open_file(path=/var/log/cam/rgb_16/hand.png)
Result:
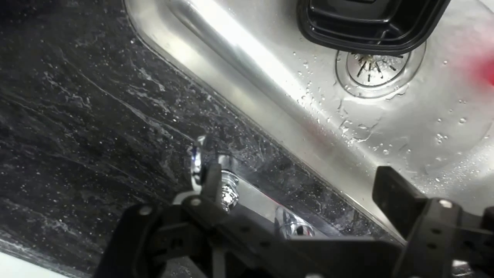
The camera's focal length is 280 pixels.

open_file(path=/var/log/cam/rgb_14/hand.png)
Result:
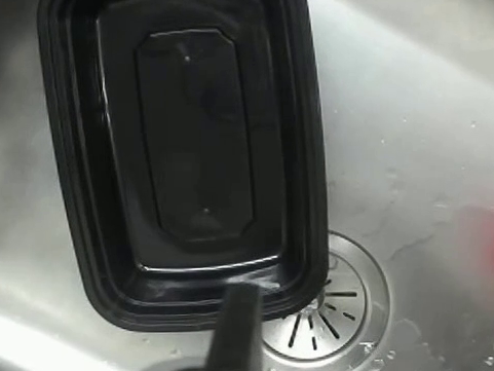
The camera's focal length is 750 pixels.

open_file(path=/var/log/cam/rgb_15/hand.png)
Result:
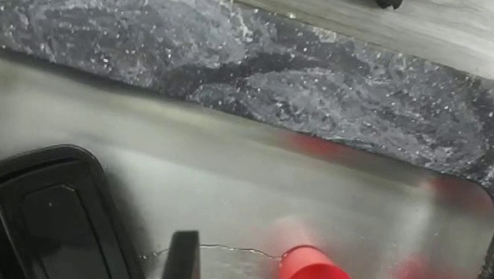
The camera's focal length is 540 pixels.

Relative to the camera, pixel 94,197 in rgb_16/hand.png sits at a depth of 242 mm.
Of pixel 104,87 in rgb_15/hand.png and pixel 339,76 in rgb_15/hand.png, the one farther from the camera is pixel 104,87 in rgb_15/hand.png.
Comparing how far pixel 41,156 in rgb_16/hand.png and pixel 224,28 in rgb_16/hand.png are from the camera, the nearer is pixel 41,156 in rgb_16/hand.png.
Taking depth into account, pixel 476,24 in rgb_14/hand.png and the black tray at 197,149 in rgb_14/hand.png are 192 mm apart.
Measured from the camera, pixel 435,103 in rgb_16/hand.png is 400 mm away.
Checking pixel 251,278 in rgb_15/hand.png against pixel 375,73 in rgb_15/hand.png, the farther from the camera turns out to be pixel 251,278 in rgb_15/hand.png.
